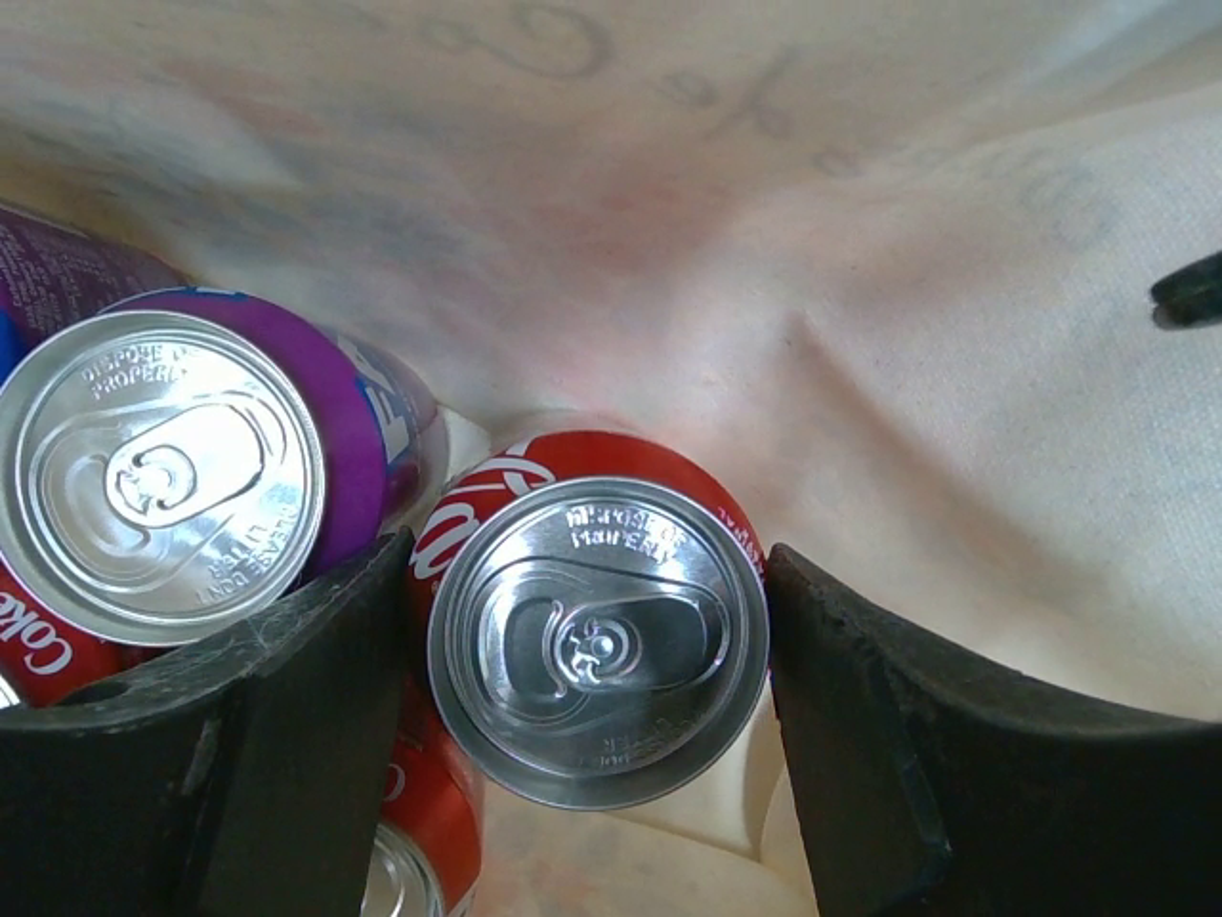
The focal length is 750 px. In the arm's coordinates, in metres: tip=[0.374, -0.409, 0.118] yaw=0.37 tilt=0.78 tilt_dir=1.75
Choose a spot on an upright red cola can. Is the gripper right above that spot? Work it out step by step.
Upright red cola can: pixel (598, 639)
Where the gripper would land: (588, 558)
Gap right in the picture ≈ -0.005 m
Gap up in the picture ≈ -0.002 m
Picture right, in the arm's axes = (cos(yaw), sin(yaw)) = (cos(0.37), sin(0.37)) = (0.932, 0.362)
Picture up, in the arm's axes = (-sin(yaw), cos(yaw)) = (-0.362, 0.932)
Move = gap right × picture right + gap up × picture up = -0.005 × (0.932, 0.362) + (-0.002) × (-0.362, 0.932) = (-0.004, -0.004) m
Target = tip + move = (0.374, -0.409) + (-0.004, -0.004) = (0.370, -0.413) m
Distance to move = √((-0.004)² + (-0.004)²) = 0.006 m
Lined up (within 0.02 m)? 0.006 < 0.02, so yes
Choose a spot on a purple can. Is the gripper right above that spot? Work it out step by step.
Purple can: pixel (165, 469)
Where the gripper would land: (588, 558)
Gap right in the picture ≈ -0.071 m
Gap up in the picture ≈ 0.021 m
Picture right, in the arm's axes = (cos(yaw), sin(yaw)) = (cos(0.37), sin(0.37)) = (0.932, 0.362)
Picture up, in the arm's axes = (-sin(yaw), cos(yaw)) = (-0.362, 0.932)
Move = gap right × picture right + gap up × picture up = -0.071 × (0.932, 0.362) + 0.021 × (-0.362, 0.932) = (-0.074, -0.006) m
Target = tip + move = (0.374, -0.409) + (-0.074, -0.006) = (0.300, -0.415) m
Distance to move = √((-0.074)² + (-0.006)²) = 0.074 m
Lined up (within 0.02 m)? 0.074 ≥ 0.02, so no
